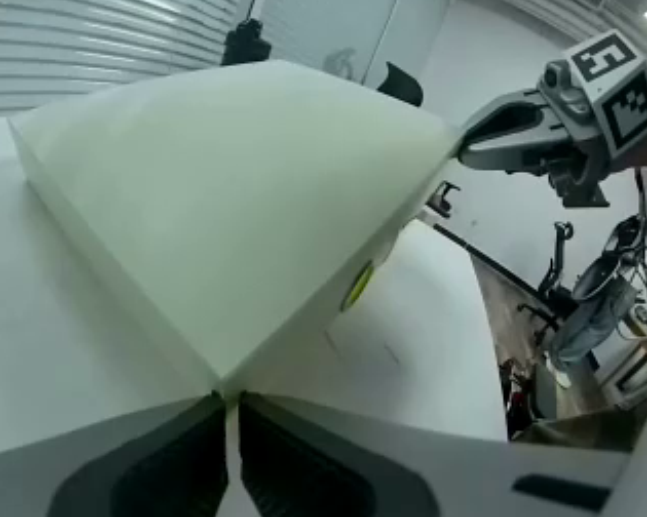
The distance between the lens and the spot at (x=457, y=277) is 45.7 cm.
In terms of distance to the camera, between the spot at (x=473, y=81) and the spot at (x=167, y=152) the larger belongs to the spot at (x=473, y=81).
The spot at (x=477, y=148) appears at a camera distance of 28.7 cm.
Looking through the camera, the spot at (x=33, y=193) is about 16.5 cm away.
